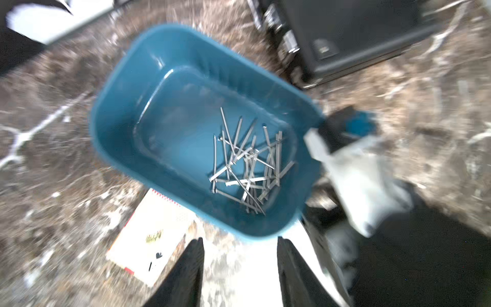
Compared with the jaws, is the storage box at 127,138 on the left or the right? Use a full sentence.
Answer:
Aligning the TCP with the storage box at 127,138 requires a shift to the left.
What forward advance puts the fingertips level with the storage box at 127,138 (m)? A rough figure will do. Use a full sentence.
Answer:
The storage box at 127,138 lies ahead of the gripper tips, along the gripper axis, by 0.14 m.
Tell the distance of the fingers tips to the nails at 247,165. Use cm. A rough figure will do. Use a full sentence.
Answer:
The nails at 247,165 is located 15 cm from the end effector's fingertips.
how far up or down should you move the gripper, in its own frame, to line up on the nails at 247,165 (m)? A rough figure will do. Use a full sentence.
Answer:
The TCP, moving up or down in the tool frame to center on the nails at 247,165, needs to go 0.04 m down.
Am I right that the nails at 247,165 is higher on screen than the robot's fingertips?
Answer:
Yes.
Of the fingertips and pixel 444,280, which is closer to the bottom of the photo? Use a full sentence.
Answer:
Pixel 444,280 is nearer the bottom of the photo than the fingertips.
